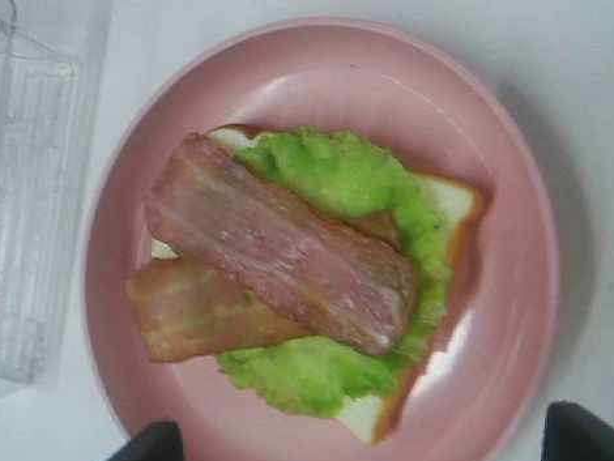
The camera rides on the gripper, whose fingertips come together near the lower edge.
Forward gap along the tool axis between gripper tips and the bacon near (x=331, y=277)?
0.131 meters
